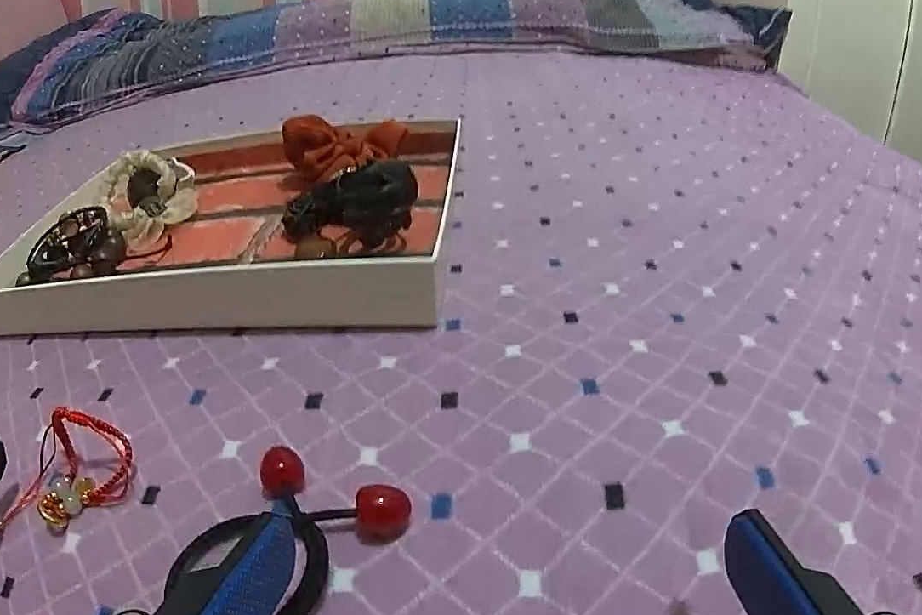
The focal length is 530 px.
Query: Which is further off, the orange scrunchie or the purple patterned bedspread at [706, 302]? Format: JSON
Result: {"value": "orange scrunchie"}
Query: width of the red bead at [379, 505]? (Unit: centimeters) Format: JSON
Result: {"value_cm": 1.6}
Query: Could you check which is nearer to the camera, the white wardrobe or the red bead at [379, 505]? Format: JSON
Result: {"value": "red bead"}
